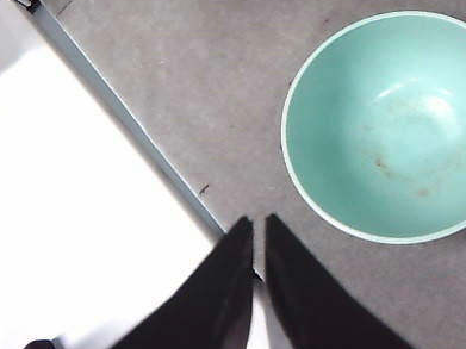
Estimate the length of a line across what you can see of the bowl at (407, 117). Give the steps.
Real size: about 12.3 cm
Edge pixels: (405, 11), (405, 242)
Size in pixels = 242 - 11 = 231 px
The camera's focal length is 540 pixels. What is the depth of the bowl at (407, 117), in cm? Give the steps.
Distance from the camera = focal length * real size / size in pixels = 540 * 12.3 / 231 = 28.8 cm
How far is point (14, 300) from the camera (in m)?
0.385
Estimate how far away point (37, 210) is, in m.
0.402
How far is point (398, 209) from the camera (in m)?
0.294
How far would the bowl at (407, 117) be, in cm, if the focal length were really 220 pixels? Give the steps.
Distance from the camera = focal length * real size / size in pixels = 220 * 12.3 / 231 = 11.7 cm
